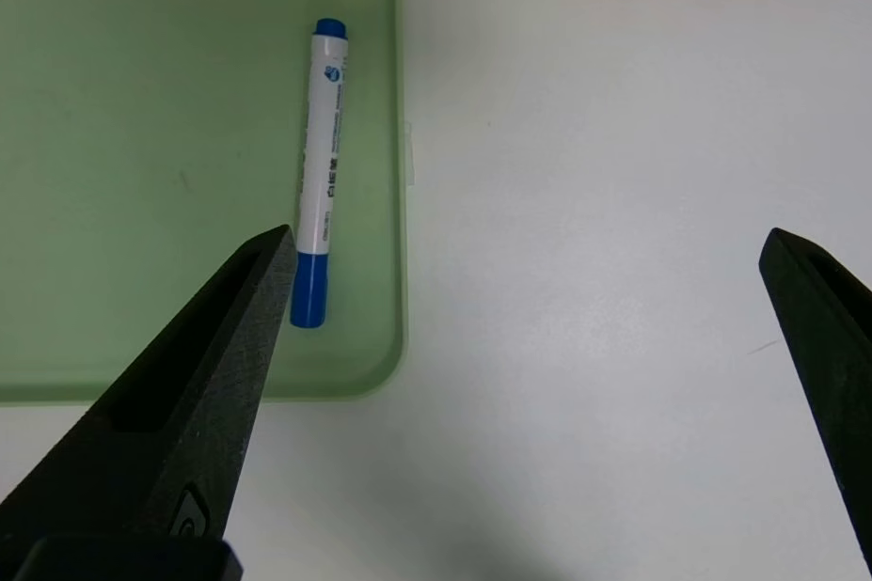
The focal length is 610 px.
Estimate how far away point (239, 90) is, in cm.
28.8
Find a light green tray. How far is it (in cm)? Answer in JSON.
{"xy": [89, 56], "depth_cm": 28.0}
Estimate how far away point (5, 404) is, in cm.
31.5
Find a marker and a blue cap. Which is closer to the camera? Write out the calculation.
Marker: at (328, 42), depth ≈ 27.0 cm
Blue cap: at (307, 315), depth ≈ 30.3 cm
Comparison: 27.0 < 30.3
Answer: marker
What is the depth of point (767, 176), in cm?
31.5
